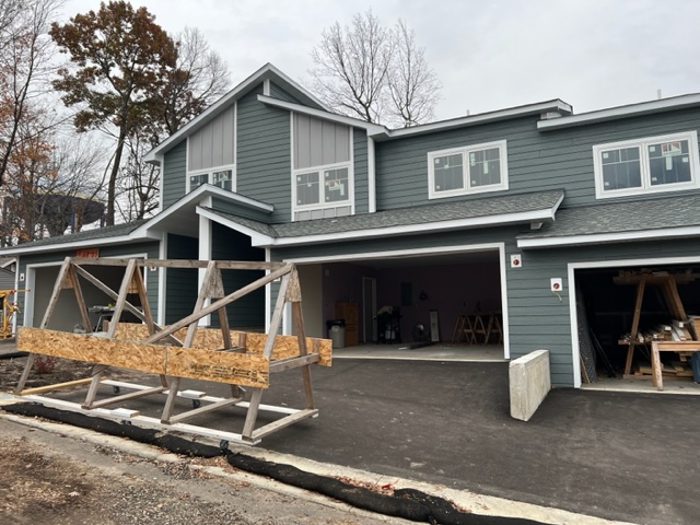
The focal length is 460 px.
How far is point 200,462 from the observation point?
4.13 m

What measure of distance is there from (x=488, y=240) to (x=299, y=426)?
4.85 meters

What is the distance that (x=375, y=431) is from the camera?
5.14 meters

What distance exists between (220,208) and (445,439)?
7.26 meters

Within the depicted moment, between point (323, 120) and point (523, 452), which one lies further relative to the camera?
point (323, 120)

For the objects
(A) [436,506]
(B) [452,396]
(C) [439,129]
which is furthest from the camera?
(C) [439,129]

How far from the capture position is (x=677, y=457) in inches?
174

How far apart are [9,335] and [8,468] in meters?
13.9

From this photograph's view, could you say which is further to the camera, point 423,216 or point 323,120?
point 323,120

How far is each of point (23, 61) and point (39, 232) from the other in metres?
12.6

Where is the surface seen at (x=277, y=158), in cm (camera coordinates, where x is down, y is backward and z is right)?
(-270, -1193, -188)

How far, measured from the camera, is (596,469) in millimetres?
4113

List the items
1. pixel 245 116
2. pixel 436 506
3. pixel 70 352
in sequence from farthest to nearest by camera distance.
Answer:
pixel 245 116 > pixel 70 352 > pixel 436 506

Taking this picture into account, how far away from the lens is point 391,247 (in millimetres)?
9078

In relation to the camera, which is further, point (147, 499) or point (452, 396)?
point (452, 396)

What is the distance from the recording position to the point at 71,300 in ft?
49.8

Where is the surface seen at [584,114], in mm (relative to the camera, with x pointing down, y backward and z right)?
(-2916, -9094, 4616)

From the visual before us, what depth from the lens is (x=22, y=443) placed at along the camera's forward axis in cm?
448

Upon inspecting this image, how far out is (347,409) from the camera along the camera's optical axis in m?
5.98

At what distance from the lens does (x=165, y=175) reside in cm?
1357

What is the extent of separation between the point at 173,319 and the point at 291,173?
4.83 m

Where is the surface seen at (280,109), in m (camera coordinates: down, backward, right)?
(-3.97, -12.03, -1.81)

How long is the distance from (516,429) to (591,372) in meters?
3.37
